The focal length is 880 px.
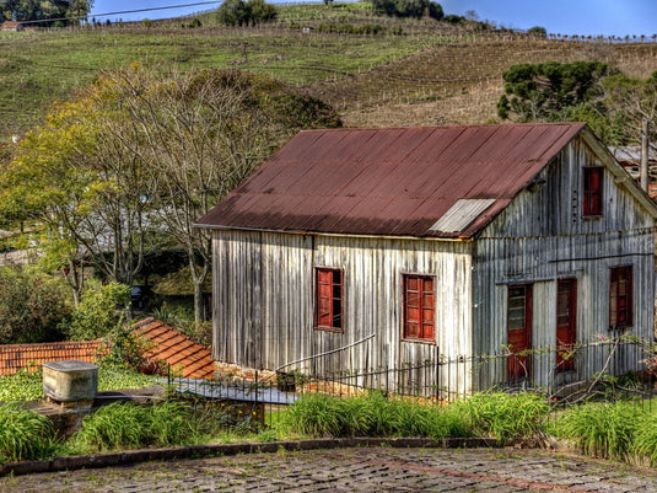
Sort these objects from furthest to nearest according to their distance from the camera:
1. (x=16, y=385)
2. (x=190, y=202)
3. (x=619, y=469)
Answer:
(x=190, y=202) → (x=16, y=385) → (x=619, y=469)

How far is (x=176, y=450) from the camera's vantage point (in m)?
10.1

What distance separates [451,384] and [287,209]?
576cm

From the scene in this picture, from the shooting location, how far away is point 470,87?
240 feet

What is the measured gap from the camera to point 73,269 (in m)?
30.4

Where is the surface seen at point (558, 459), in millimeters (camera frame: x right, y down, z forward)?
(2979, 2756, 11475)

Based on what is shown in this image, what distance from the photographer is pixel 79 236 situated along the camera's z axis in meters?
30.3

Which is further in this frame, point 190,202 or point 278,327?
point 190,202

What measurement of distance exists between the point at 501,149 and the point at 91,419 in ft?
37.4

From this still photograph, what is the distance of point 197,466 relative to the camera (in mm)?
9784

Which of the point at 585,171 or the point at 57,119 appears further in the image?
the point at 57,119

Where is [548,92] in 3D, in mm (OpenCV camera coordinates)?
(14252, -9955, 57340)

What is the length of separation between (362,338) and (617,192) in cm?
665

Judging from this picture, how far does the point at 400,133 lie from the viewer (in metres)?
21.1

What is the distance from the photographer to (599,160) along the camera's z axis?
62.9 feet

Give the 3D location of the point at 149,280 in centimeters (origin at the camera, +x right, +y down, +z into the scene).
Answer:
(-681, 131, 3337)

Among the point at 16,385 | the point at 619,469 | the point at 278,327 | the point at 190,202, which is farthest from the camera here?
the point at 190,202

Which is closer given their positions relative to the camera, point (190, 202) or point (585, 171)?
point (585, 171)

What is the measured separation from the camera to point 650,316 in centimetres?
2078

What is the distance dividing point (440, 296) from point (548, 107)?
137 feet

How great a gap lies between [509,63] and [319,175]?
6258cm

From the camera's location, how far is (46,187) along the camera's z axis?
97.9 ft

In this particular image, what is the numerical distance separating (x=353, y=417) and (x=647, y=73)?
59.0m
